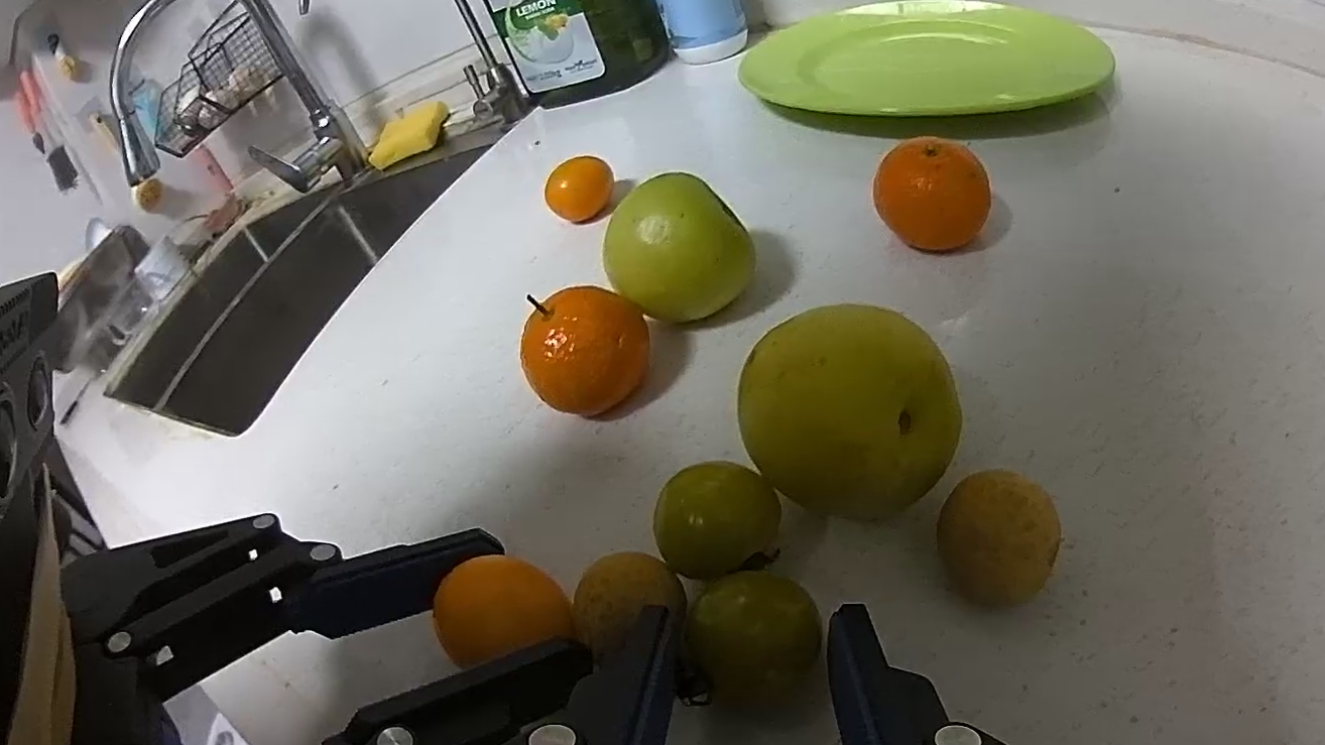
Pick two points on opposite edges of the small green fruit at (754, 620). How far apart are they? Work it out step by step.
Physical size ≈ 2.8 cm
Opposite edges: (750, 570), (761, 705)
Size in pixels = √((761 − 750)² + (705 − 570)²) = 135 px
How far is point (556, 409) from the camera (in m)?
0.206
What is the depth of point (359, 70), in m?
0.554
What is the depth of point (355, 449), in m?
0.227
